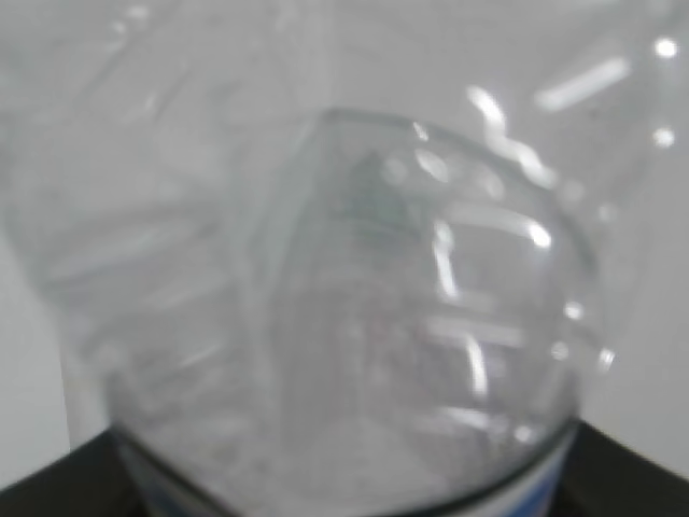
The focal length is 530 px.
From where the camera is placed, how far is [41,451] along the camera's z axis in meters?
0.371

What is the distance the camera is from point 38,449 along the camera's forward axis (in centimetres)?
37.1

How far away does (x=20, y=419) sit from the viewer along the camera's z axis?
0.374 m

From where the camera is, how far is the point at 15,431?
0.373 metres
